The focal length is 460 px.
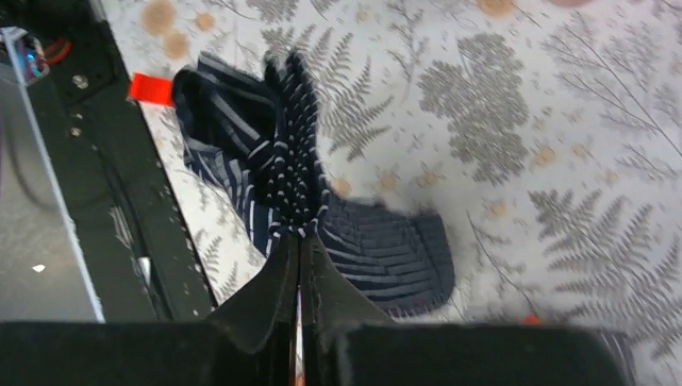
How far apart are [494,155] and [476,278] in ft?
0.344

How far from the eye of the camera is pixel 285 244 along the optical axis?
0.420 feet

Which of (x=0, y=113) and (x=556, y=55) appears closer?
(x=556, y=55)

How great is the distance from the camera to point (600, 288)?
1.259 ft

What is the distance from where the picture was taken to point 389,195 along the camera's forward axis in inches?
16.38

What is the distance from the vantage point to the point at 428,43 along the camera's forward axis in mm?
416

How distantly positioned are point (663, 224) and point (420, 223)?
186 mm

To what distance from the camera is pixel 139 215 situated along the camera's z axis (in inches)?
18.03

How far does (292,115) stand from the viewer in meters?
0.174

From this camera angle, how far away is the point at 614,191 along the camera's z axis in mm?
385

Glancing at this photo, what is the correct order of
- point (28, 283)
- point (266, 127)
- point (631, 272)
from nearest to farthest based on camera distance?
point (266, 127) → point (631, 272) → point (28, 283)

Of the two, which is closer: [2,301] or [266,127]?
[266,127]

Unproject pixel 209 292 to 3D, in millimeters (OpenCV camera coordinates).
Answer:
(-129, 98, 441)

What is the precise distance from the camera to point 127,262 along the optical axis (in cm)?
45.3

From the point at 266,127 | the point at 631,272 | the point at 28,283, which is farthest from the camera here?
the point at 28,283

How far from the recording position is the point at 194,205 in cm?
44.8

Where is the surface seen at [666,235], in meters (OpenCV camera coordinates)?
(0.253, 0.033, 0.378)

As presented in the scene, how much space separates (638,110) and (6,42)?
64.8 centimetres

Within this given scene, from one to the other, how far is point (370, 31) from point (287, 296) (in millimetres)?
376

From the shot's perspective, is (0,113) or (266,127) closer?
(266,127)

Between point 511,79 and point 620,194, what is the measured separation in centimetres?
12.7

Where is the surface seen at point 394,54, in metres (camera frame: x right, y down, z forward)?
(0.047, -0.126, 0.421)

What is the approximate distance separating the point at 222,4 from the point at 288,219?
14.43 inches
